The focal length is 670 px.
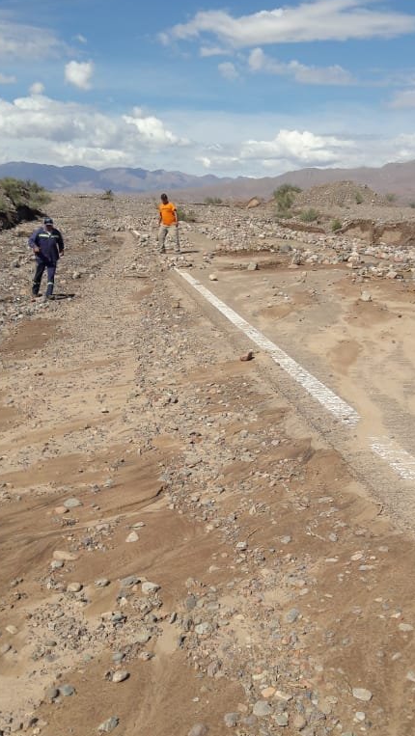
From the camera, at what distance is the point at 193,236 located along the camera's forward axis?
24.8 m

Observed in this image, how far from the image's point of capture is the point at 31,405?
6635 mm

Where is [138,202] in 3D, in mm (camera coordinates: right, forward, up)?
(-6729, 66505, 16194)

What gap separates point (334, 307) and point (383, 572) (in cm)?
724

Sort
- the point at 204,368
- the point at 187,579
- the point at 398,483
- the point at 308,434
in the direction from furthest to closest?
the point at 204,368, the point at 308,434, the point at 398,483, the point at 187,579

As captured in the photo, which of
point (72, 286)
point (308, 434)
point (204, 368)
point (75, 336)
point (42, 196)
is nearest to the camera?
point (308, 434)

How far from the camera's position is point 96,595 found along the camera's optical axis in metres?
3.43

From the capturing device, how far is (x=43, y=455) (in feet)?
17.5

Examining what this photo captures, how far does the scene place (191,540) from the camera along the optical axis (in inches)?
153

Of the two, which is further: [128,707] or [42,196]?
[42,196]

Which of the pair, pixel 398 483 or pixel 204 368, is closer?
pixel 398 483

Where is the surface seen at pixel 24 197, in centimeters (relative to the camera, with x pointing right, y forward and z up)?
(-1155, 4317, 1078)

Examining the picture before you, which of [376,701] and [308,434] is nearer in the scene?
[376,701]

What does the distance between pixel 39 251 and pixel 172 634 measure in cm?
1081

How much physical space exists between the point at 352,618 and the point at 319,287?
930 centimetres

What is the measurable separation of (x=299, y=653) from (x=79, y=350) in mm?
6508

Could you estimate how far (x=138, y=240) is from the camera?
25.4 m

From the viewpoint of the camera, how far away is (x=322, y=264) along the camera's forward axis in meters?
15.3

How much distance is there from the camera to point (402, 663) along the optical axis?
8.78ft

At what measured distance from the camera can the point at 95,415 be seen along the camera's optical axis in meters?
6.20

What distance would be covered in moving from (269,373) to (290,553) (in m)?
3.31

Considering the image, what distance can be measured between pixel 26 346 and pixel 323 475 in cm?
594

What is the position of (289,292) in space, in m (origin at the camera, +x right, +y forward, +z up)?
(1.39, 11.46, 1.28)
